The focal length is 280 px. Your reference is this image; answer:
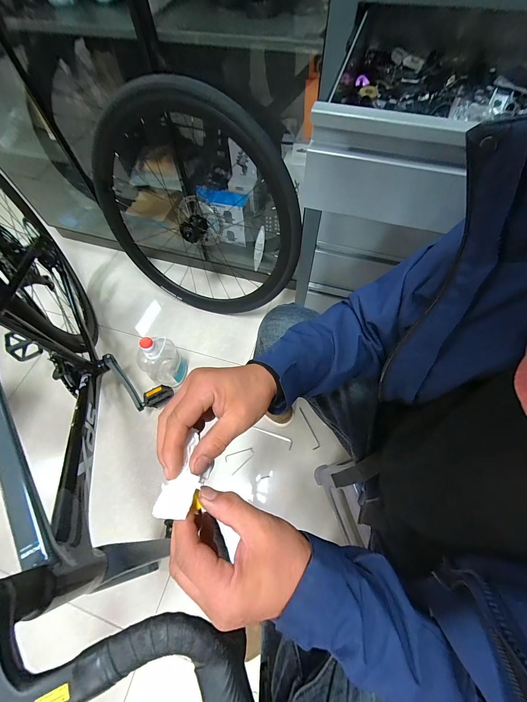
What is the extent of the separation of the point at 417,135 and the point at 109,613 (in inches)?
43.97

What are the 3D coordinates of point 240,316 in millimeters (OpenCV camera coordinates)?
(-92, -137, 1111)

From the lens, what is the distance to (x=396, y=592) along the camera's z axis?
0.252 m

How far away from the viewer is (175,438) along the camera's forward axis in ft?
0.819

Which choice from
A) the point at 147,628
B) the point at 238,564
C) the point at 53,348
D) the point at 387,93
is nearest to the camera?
the point at 238,564

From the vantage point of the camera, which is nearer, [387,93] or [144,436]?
[387,93]

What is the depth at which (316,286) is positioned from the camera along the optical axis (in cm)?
91.8

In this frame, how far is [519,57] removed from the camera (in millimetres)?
444

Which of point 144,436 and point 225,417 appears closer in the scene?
point 225,417

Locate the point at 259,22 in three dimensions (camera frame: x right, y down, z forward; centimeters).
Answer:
(-1.0, -73.7, 62.1)

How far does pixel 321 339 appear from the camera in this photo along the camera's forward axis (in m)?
0.378

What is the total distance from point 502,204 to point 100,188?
1011 millimetres

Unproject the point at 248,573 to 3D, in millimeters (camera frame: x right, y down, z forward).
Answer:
(-12, 179, 222)

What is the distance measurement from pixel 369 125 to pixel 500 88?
0.357 metres

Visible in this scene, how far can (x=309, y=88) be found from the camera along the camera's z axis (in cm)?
72.2

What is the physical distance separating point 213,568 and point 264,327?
0.367 m

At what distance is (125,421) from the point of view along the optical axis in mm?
905

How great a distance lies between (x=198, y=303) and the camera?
3.641ft

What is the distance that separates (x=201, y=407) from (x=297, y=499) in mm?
685

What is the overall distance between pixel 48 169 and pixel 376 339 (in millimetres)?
1353

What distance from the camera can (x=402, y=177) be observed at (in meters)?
0.302

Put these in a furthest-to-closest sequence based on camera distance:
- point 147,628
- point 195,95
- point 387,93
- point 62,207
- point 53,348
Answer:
point 62,207 → point 53,348 → point 195,95 → point 387,93 → point 147,628

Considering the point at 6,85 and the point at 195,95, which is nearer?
the point at 195,95
